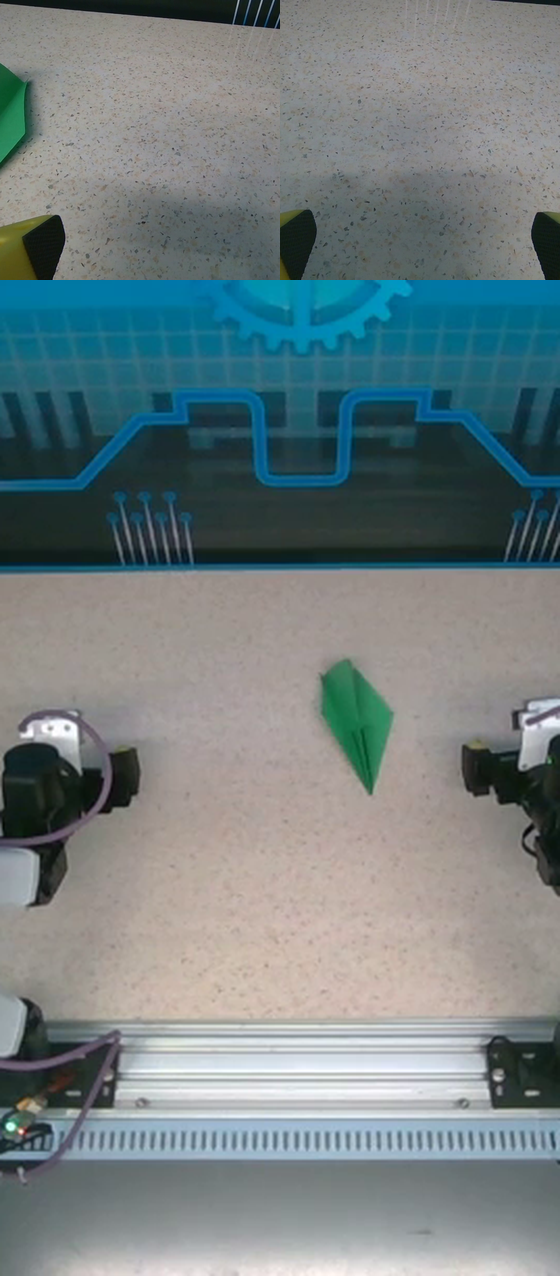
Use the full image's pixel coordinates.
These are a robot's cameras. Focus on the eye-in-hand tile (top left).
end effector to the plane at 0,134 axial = 124 mm
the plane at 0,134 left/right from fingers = left 160 mm
